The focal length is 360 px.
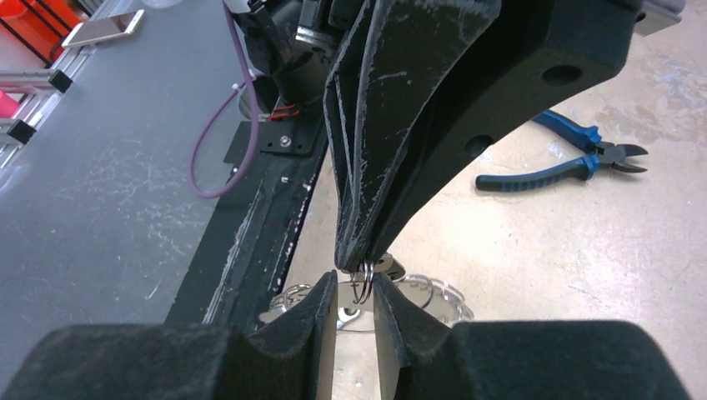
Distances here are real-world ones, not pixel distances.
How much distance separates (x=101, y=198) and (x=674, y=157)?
0.65m

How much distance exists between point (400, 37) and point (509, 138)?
0.35 m

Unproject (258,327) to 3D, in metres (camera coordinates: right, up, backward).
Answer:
(-0.098, -0.118, -0.348)

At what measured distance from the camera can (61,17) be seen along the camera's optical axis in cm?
193.6

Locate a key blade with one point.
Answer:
(387, 267)

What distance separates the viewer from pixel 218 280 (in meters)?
0.38

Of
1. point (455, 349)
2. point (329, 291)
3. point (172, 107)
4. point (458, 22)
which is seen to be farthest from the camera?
point (172, 107)

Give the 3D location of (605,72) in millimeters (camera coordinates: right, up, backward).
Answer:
(51, 28, -75)

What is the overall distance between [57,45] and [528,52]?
2.65 meters

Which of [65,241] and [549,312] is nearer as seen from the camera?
[549,312]

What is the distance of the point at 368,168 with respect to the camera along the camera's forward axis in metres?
0.12

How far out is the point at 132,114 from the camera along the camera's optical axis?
54.3cm

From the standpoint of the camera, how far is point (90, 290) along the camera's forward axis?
16.09 inches

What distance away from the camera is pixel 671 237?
30.5cm

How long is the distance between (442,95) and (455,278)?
0.838 feet

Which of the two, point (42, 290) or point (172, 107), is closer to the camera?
point (42, 290)

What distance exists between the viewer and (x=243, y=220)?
40.7cm

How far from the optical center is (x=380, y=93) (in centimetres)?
9.2
